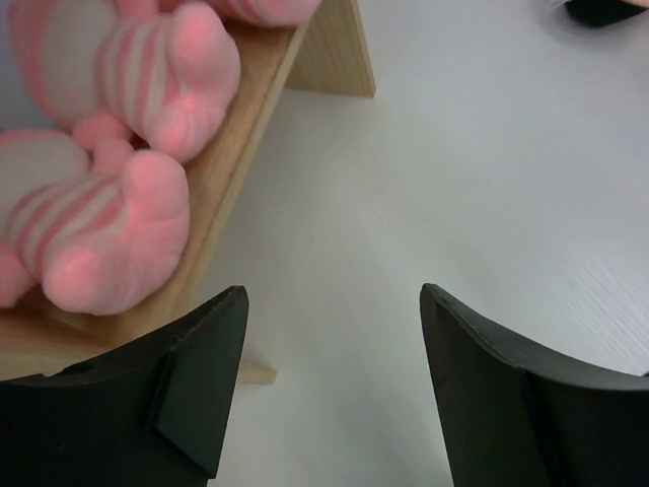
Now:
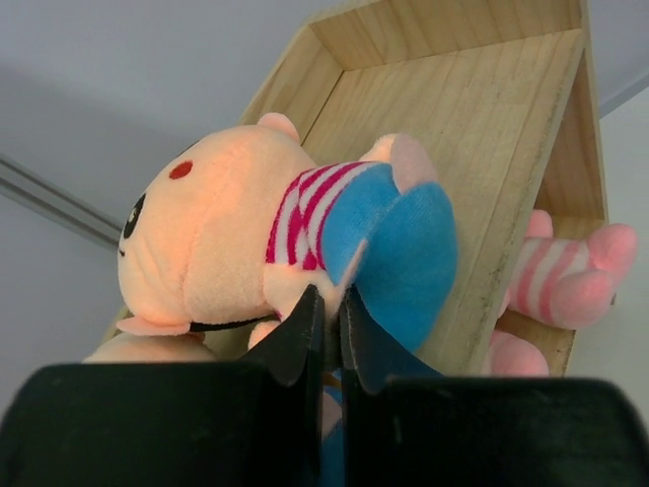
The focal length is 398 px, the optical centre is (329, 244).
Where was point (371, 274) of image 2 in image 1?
moved
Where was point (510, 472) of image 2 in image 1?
on the gripper
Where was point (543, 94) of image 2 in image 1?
out of view
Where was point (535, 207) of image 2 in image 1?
out of view
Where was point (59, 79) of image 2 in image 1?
out of view
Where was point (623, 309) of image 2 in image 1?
[379, 101]
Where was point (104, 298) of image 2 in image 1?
out of view
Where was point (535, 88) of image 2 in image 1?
out of view
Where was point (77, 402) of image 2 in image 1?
on the gripper
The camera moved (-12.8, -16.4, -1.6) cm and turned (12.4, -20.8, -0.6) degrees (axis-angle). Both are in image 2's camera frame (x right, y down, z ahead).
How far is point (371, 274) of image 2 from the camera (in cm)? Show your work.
In image 1: it moved, so can't triangulate
Depth by eye: about 14.2 cm
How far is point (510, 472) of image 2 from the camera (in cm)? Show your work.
In image 1: it moves with the camera, so can't triangulate
Depth by eye: about 2.9 cm
